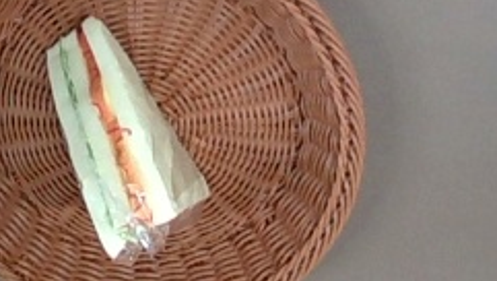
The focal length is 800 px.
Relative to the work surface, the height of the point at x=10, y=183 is 1.7 centimeters.
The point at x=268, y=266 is 4.7 centimeters above the work surface.
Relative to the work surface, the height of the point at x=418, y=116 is 0.0 centimeters.
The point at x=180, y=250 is 1.7 centimeters above the work surface.
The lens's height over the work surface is 53.4 centimeters.
